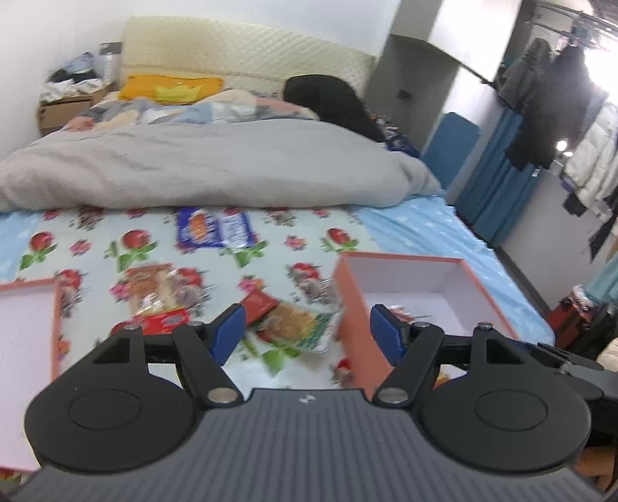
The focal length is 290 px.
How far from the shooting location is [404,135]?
215.3 cm

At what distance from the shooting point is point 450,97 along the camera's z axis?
1731 millimetres

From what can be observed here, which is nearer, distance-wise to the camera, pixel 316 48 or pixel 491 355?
pixel 491 355

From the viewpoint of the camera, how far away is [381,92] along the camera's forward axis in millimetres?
2053

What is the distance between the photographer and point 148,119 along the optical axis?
1008 mm

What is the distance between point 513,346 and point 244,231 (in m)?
0.64

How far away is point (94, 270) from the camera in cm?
46.0

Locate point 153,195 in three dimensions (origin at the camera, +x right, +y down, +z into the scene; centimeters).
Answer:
(-37.7, -11.1, 62.0)

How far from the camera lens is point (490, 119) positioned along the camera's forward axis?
1961 millimetres

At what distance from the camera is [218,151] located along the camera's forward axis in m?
0.81

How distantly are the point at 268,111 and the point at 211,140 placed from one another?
0.31 m

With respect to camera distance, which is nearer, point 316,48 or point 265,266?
point 265,266

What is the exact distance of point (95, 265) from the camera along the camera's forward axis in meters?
0.47

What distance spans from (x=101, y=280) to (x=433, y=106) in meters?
2.25

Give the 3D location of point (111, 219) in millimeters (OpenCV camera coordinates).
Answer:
(-479, -56, 582)

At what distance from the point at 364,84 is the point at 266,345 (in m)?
2.12

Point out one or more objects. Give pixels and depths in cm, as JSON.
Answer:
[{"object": "red wrapper", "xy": [162, 320], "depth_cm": 44.1}, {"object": "blue snack packet", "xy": [214, 227], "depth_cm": 63.5}]

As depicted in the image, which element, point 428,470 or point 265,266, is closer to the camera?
point 428,470
